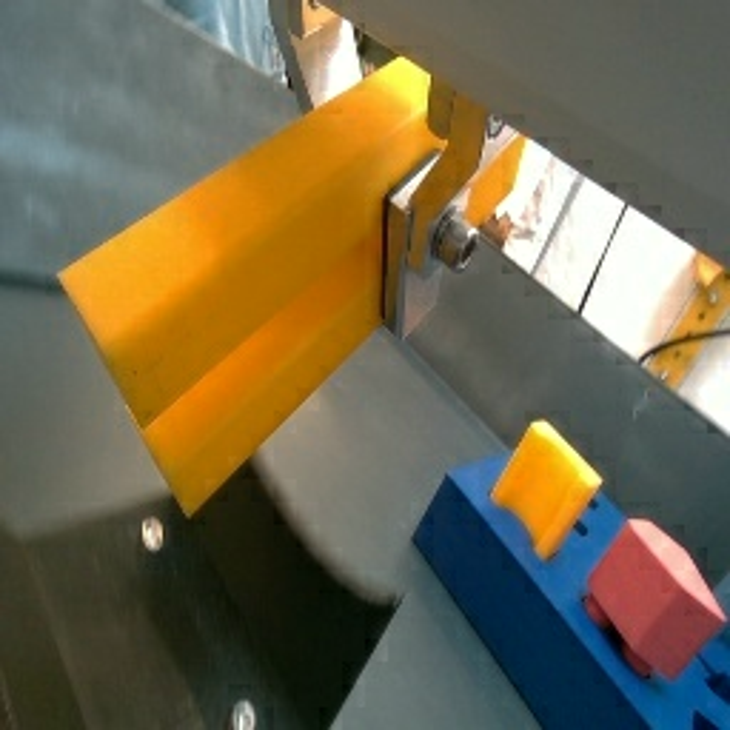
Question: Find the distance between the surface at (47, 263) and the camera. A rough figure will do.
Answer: 302 millimetres

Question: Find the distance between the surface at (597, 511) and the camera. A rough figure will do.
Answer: 404 millimetres

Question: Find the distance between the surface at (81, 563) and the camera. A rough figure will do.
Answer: 183 millimetres

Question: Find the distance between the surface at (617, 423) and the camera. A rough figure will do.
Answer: 495 millimetres

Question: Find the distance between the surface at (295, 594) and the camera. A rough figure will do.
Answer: 185 millimetres

